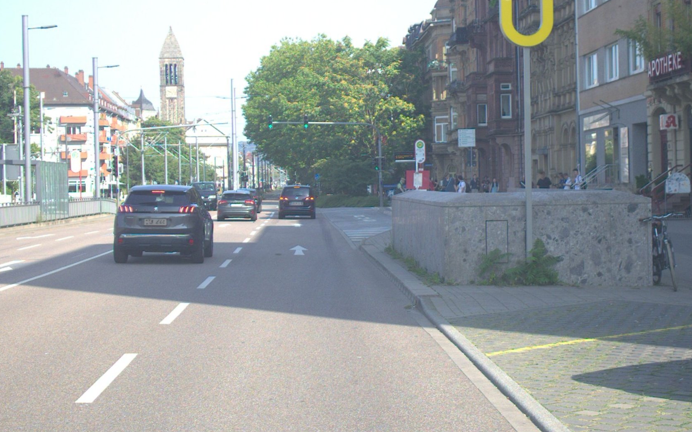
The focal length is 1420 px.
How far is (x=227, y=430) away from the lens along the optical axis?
354 inches

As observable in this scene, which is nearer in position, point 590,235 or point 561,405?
point 561,405

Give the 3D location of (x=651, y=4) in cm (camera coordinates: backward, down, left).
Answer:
(-5448, -806, -1170)

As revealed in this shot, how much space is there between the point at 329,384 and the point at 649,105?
151 ft

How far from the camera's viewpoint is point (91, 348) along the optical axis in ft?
43.7

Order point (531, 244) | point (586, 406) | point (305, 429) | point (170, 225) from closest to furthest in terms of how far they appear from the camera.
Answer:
point (305, 429) < point (586, 406) < point (531, 244) < point (170, 225)

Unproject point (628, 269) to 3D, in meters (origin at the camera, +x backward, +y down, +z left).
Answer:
(-20.72, 0.77, -4.11)

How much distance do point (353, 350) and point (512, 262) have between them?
7702mm

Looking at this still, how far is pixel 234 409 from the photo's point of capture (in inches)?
382

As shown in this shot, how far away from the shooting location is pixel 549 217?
67.7 ft

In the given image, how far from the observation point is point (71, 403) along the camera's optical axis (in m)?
9.97

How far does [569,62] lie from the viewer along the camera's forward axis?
70.9 meters

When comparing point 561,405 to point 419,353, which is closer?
point 561,405

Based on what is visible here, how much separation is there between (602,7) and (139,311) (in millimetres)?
50430

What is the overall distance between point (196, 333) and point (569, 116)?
5771cm

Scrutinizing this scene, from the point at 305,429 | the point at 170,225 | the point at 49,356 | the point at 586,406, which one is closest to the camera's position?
the point at 305,429

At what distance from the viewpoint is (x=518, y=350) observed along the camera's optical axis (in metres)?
12.9

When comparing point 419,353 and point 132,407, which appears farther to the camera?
point 419,353

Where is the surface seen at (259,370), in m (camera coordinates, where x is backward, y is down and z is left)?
(-11.85, 1.28, 0.72)

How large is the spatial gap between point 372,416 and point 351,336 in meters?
5.04

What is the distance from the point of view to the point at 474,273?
20.6 m

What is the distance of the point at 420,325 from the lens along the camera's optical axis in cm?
1582

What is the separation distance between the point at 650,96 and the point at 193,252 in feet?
101
